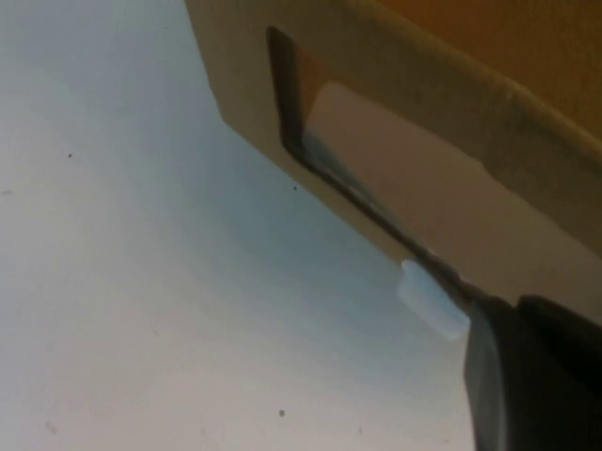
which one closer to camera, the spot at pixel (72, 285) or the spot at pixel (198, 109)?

spot at pixel (72, 285)

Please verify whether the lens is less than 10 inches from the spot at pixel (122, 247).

No.

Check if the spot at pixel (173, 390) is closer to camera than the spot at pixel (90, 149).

Yes.

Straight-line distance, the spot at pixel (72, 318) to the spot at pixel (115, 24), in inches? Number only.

11.8

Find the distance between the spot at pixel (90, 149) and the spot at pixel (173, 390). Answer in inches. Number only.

8.3

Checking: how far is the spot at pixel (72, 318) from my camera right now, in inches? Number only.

14.4

